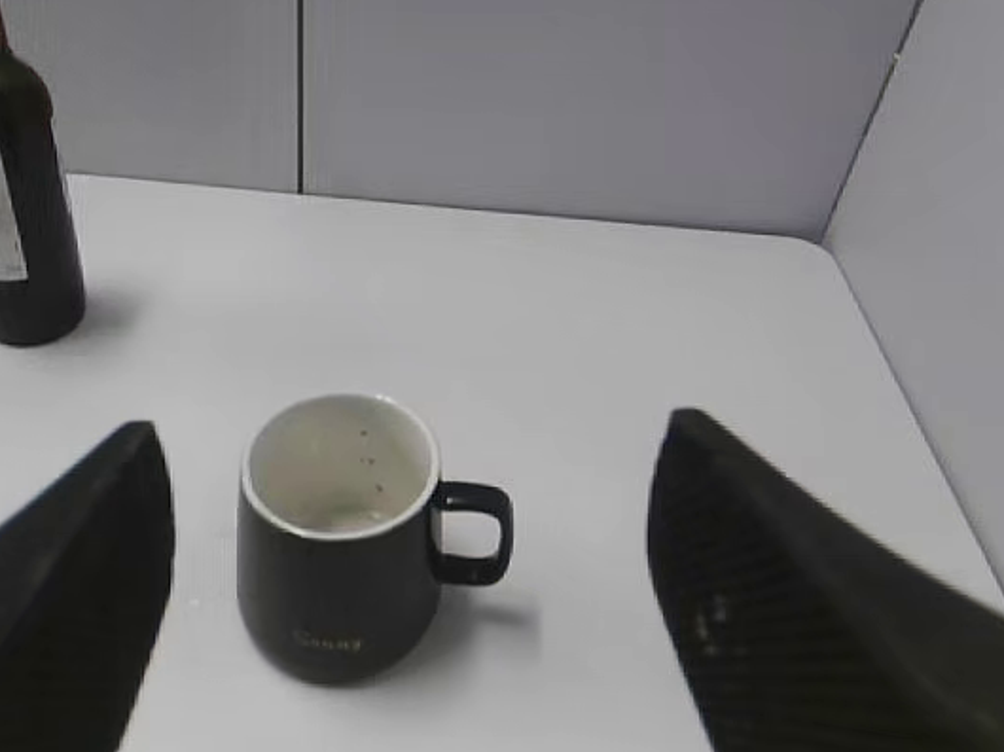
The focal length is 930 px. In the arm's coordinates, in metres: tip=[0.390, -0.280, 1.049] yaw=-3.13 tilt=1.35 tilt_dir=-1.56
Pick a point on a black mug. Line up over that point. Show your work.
Black mug: at (351, 538)
Going straight down, the gripper lands: below the picture
Gap right in the picture ~ -0.019 m
Gap up in the picture ~ 0.133 m
Picture right, in the arm's axes = (cos(yaw), sin(yaw)) = (cos(-3.13), sin(-3.13)) = (-1.000, -0.012)
Picture up, in the arm's axes = (-sin(yaw), cos(yaw)) = (0.012, -1.000)
Move = gap right * picture right + gap up * picture up = -0.019 * (-1.000, -0.012) + 0.133 * (0.012, -1.000) = (0.021, -0.133) m
Goal = tip + move = (0.390, -0.280) + (0.021, -0.133) = (0.411, -0.413) m
Length of the move = sqrt(0.021**2 + (-0.133)**2) = 0.135 m
Lined up already (within 0.02 m)? 0.135 >= 0.02, so no
